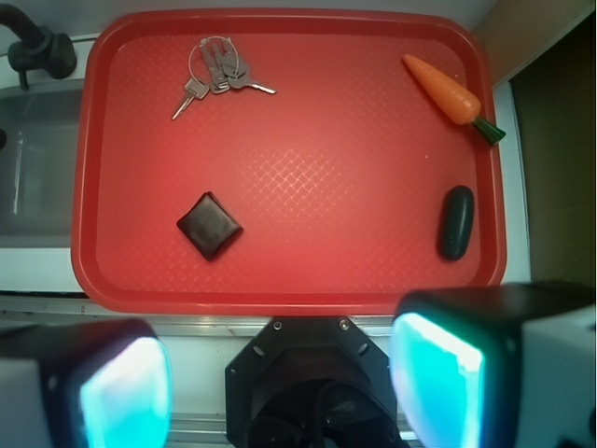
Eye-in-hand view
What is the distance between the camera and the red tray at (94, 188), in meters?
approx. 0.299 m
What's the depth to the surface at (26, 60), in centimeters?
approx. 28.1 cm
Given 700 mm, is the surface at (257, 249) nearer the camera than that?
yes
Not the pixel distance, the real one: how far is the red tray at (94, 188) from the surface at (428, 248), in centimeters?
approx. 33.7 cm
